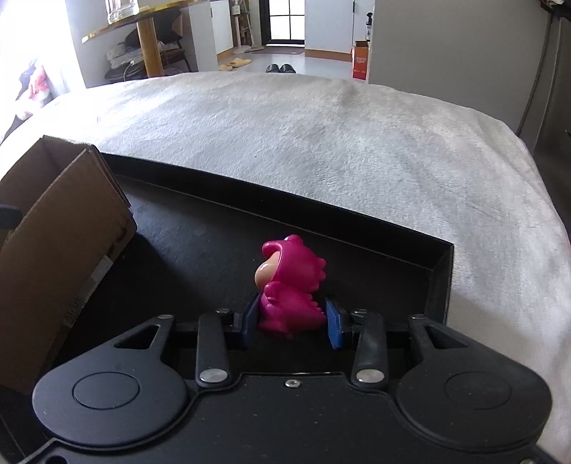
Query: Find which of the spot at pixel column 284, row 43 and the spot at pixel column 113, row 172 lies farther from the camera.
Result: The spot at pixel column 284, row 43.
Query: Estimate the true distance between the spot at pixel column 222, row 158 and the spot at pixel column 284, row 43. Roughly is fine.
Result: 3.24 m.
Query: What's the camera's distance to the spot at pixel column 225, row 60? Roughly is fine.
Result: 2.26 m.
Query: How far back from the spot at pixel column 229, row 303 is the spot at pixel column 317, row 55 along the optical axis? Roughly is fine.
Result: 2.06 m.
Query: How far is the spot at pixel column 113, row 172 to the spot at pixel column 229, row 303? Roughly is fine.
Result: 0.26 m.
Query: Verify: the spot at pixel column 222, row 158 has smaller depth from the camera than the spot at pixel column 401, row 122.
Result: Yes.
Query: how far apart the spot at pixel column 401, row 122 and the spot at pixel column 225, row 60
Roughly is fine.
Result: 2.66 m.
